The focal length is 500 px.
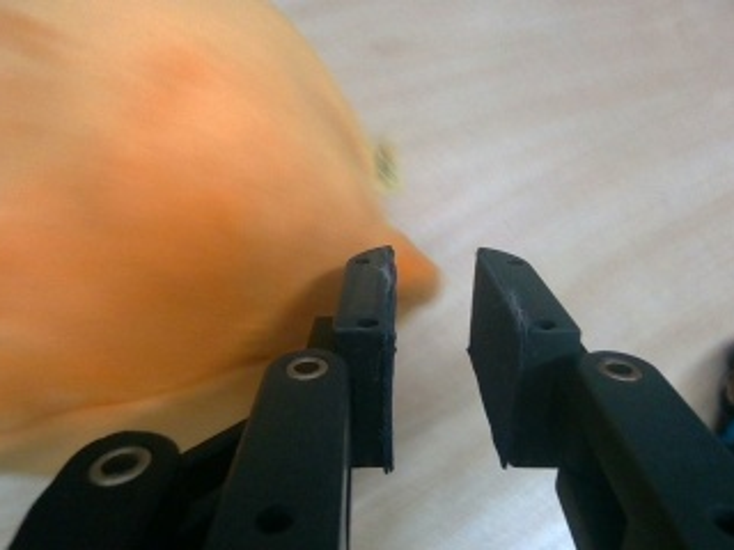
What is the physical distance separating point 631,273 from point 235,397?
0.162 metres

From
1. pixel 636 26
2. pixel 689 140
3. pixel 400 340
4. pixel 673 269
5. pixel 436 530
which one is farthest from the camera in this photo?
pixel 636 26

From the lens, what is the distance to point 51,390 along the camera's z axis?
153mm

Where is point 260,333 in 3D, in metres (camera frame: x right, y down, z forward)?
(-0.037, 0.020, 0.173)

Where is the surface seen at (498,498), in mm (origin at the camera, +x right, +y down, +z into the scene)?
(43, 73, 159)

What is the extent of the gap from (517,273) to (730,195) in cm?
19.4

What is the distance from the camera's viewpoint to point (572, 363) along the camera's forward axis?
2.94 inches

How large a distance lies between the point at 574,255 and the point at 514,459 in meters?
0.141

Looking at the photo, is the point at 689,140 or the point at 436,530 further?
the point at 689,140

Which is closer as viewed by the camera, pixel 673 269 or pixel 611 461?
pixel 611 461

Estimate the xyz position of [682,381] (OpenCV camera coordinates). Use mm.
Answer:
(119, 40, 181)

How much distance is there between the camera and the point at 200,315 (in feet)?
0.556

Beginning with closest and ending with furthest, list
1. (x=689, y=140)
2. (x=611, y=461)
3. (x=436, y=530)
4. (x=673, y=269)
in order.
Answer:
(x=611, y=461) < (x=436, y=530) < (x=673, y=269) < (x=689, y=140)

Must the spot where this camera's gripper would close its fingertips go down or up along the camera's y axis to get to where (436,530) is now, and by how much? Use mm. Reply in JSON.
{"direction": "down", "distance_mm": 73}

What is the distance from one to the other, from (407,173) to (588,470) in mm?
165

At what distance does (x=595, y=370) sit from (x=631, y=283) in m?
0.150

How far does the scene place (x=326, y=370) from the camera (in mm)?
72

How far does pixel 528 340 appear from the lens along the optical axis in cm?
7.7

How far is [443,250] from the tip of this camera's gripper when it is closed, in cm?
9.0

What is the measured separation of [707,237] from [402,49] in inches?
6.63

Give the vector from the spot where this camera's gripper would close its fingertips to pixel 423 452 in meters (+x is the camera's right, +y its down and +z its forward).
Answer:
(0.004, 0.051, 0.052)

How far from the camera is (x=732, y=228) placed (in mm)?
215

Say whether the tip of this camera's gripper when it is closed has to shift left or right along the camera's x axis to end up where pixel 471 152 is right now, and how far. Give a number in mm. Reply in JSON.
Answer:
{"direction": "right", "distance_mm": 33}

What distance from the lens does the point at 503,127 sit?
232 mm

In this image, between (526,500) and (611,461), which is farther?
(526,500)

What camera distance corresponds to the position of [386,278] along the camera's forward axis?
9.6cm

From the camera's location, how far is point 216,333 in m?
0.169
